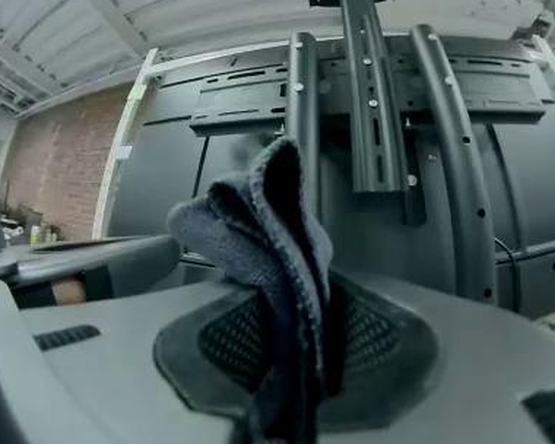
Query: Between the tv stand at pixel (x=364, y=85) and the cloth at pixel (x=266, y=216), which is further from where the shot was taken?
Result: tv stand
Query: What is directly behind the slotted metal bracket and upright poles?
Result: A large dark panel is behind them.
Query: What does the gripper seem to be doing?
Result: It seems to be holding a bunched-up piece of dark fabric.
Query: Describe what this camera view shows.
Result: A dark blue-grey fabric item stands bunched up in the middle of the view, in front of a grey surface with dark, textured gripper parts. Behind it are two upright dark poles and a slotted metal mounting bracket on the back of a large dark panel. A brick wall and a white ceiling with beams can be seen further back.
